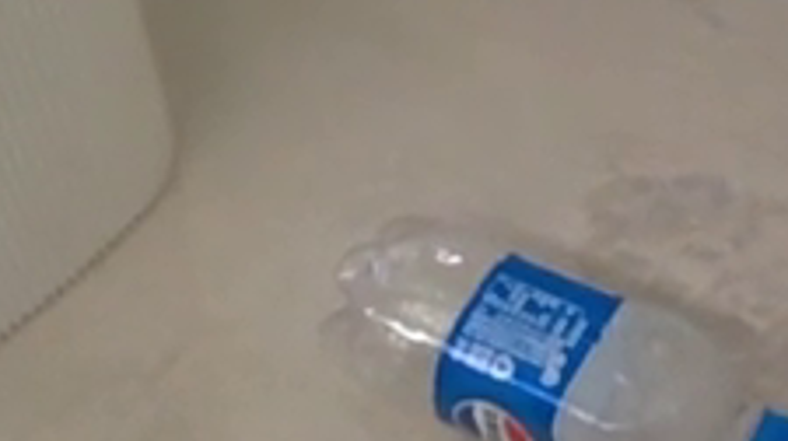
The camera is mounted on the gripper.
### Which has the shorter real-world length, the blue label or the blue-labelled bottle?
The blue label.

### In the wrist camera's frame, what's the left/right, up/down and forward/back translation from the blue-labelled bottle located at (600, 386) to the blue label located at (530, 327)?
2.1 cm to the left; 1.8 cm up; 0.5 cm forward.

